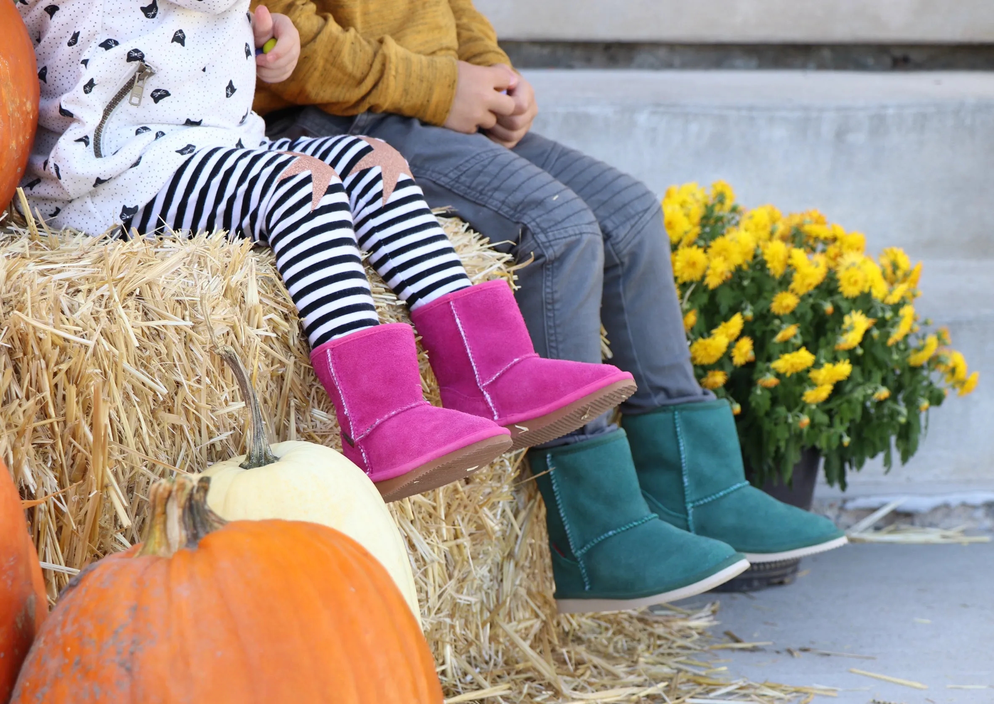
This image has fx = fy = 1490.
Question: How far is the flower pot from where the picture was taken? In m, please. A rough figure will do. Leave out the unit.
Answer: 1.8

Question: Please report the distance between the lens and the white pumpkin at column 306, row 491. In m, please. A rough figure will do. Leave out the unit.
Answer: 1.1

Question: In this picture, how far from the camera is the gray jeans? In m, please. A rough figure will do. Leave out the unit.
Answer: 1.4

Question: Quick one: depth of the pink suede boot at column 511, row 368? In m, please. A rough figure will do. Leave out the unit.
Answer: 1.3

